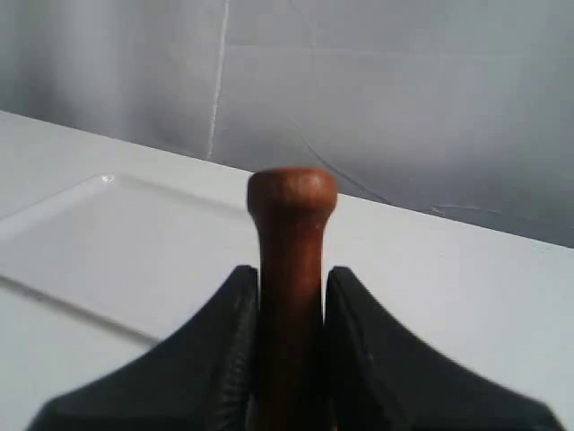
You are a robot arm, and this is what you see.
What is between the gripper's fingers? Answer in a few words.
a reddish-brown, round-topped rod
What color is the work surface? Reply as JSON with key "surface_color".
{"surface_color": "white"}
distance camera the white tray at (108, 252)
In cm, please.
40.8
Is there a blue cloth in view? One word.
No
